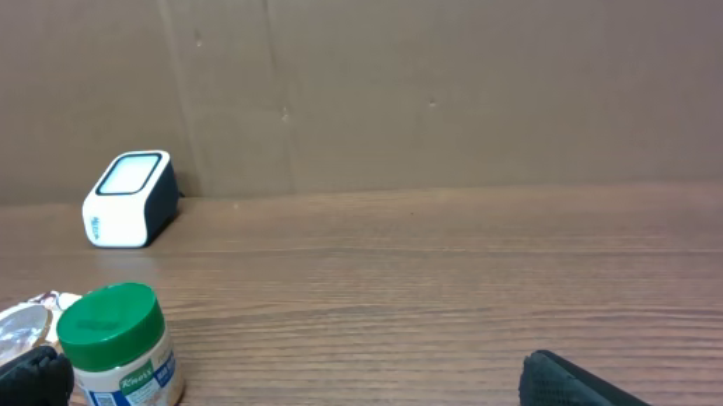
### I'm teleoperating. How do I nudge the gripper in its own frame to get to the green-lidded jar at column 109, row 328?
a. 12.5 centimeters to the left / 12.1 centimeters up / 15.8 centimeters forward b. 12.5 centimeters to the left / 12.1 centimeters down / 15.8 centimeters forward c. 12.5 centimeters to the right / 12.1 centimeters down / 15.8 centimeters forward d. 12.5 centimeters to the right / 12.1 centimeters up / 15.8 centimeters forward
b

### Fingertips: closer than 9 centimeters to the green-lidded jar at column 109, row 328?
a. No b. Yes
a

